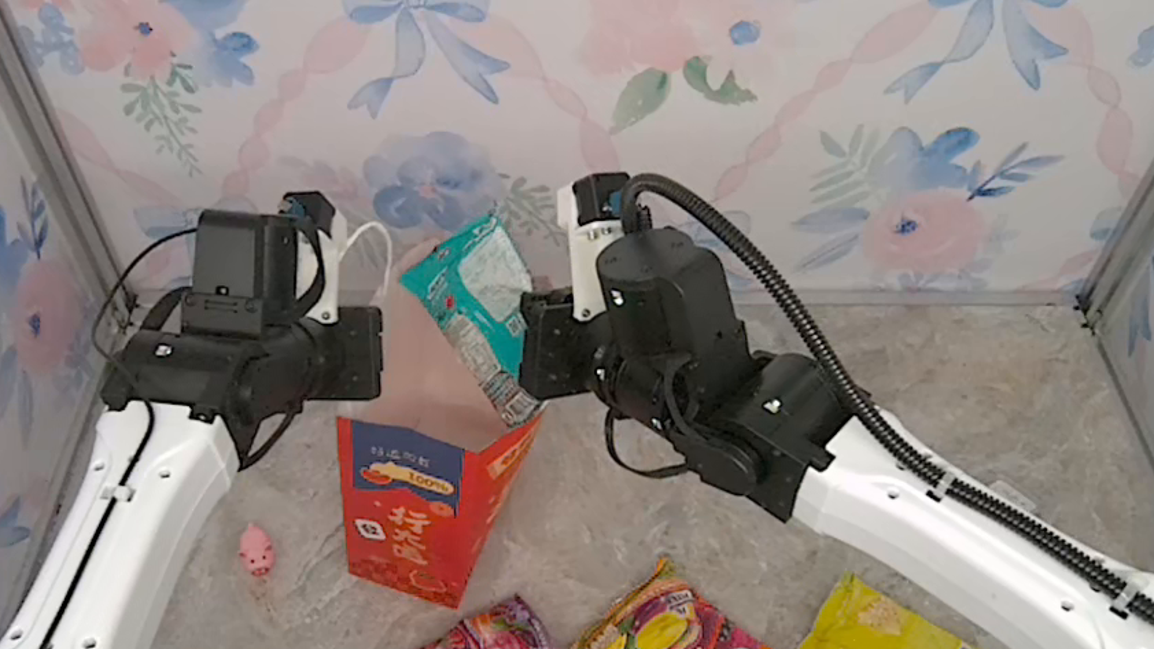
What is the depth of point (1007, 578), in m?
0.491
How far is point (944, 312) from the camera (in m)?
1.231
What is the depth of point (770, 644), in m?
0.947
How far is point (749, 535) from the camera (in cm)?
102.6
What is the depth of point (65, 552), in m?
0.483
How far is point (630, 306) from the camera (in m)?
0.568
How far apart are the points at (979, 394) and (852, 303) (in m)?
0.183
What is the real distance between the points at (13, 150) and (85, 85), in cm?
10.2
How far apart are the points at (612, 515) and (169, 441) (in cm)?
58.6
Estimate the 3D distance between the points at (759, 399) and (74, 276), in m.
0.927
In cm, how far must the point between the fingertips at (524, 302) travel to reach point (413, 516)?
21.1
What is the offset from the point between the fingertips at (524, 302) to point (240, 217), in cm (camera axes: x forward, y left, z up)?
-16.4, 16.2, 3.3
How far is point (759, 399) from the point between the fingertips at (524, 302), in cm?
25.5
